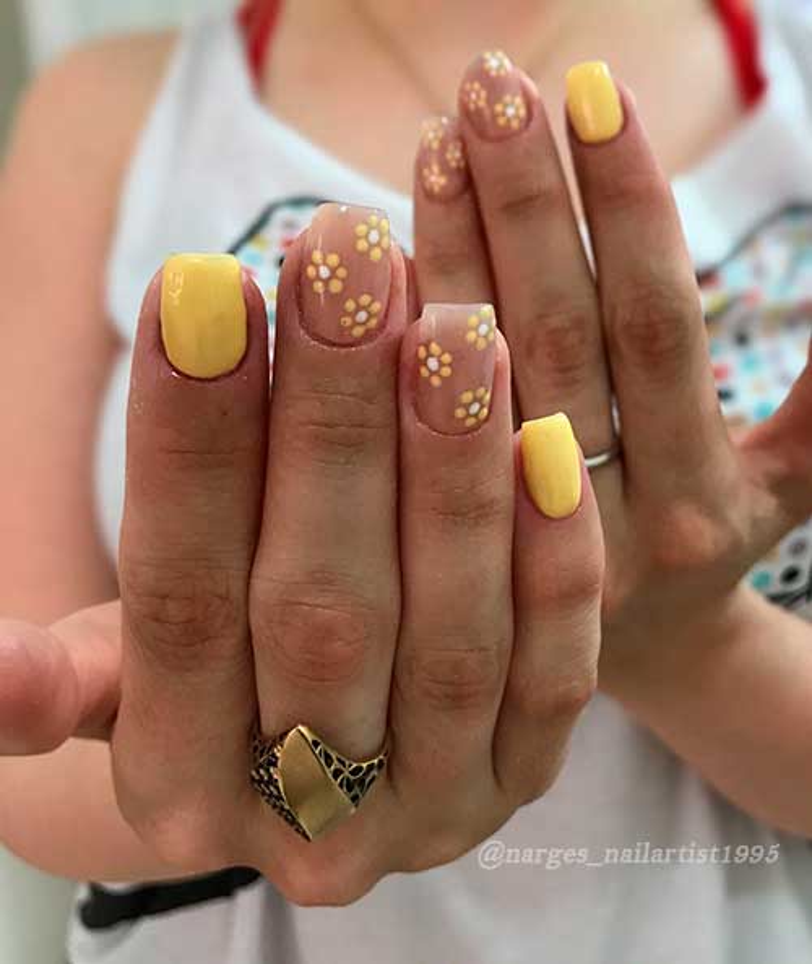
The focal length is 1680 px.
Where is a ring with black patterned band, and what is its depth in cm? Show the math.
Pixel: (310, 779)
Edge pixels: (252, 760), (362, 797)
Span in pixels = √((362 − 252)² + (797 − 760)²) = 116 px
True span ≈ 1.5 cm
Depth = focal length × true span ÷ span in pixels = 1680 × 1.5 ÷ 116 = 21.7 cm
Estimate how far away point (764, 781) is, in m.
0.27
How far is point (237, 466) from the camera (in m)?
0.20
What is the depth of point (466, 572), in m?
0.21
